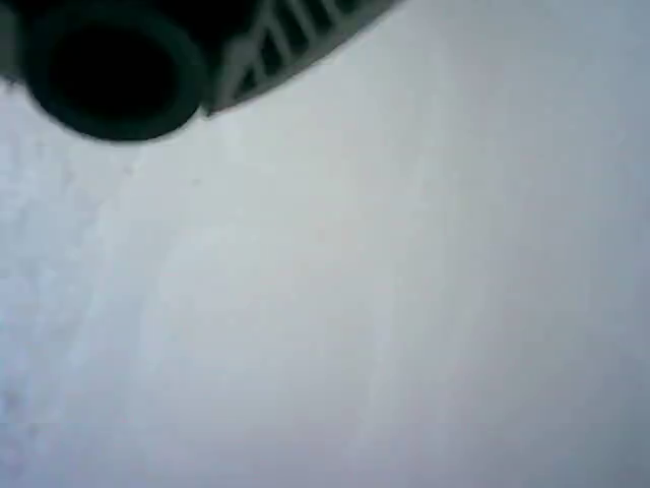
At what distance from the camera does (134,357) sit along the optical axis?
27.6cm

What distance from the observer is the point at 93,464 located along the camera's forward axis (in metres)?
0.30

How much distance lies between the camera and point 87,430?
0.29 metres

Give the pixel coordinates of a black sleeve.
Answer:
(113, 71)

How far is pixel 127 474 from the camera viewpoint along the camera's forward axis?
0.30 m

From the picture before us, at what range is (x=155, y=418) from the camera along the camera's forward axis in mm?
286

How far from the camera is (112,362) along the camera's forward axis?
0.910ft

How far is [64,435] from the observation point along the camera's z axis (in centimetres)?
29.2

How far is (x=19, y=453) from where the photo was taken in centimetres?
29.8
